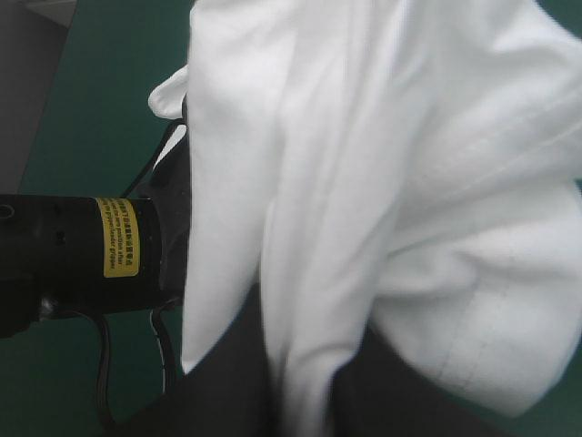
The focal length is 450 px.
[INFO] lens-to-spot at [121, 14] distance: 609 mm
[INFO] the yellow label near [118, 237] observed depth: 237 mm
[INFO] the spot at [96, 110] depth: 600 mm
